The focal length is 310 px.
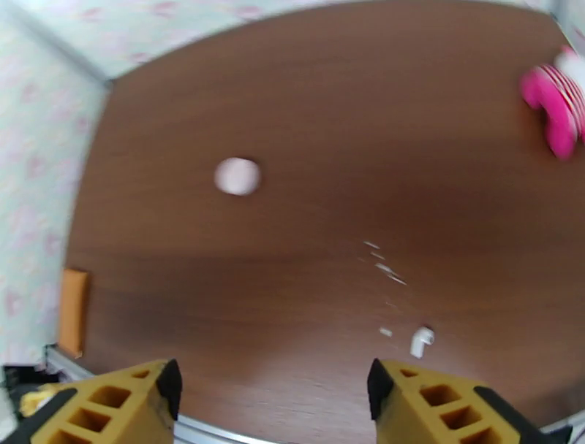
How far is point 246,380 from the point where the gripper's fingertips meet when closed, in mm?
292

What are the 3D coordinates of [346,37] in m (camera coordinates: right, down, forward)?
(0.109, -0.308, 0.428)

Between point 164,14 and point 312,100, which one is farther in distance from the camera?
point 164,14

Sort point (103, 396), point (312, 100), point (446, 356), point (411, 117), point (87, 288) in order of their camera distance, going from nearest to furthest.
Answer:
point (103, 396), point (446, 356), point (411, 117), point (312, 100), point (87, 288)

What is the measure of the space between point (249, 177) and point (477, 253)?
11.60 inches

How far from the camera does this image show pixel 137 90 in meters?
0.609

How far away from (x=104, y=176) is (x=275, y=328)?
471 millimetres

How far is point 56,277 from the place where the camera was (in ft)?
1.917

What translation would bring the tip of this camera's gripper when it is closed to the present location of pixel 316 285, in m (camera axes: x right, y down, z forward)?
(0.039, 0.020, 0.255)

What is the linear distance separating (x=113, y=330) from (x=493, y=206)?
1.926ft

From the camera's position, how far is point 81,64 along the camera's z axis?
0.614 metres

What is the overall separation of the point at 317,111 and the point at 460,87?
214 millimetres

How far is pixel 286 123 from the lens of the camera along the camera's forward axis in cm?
42.0

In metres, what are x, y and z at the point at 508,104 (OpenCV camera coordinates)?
(0.317, -0.167, 0.303)

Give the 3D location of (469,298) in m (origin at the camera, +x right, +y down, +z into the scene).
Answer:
(0.204, 0.080, 0.276)

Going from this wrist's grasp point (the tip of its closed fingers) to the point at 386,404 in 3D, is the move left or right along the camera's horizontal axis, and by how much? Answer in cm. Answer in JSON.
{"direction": "right", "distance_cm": 2.9}

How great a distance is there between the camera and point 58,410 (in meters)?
0.049

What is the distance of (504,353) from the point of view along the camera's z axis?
239 mm

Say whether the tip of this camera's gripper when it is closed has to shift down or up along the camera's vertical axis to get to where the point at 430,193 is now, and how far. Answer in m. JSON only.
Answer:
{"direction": "up", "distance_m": 0.085}

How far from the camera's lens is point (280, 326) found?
346 millimetres

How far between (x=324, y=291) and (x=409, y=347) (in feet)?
0.384

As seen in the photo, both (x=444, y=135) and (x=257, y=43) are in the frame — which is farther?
(x=257, y=43)

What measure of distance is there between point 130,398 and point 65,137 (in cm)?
80.2

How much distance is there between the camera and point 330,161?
379 mm

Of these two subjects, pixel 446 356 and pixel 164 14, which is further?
pixel 164 14

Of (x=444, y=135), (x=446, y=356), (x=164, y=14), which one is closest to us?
(x=446, y=356)

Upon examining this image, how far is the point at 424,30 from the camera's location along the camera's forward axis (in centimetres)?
38.0
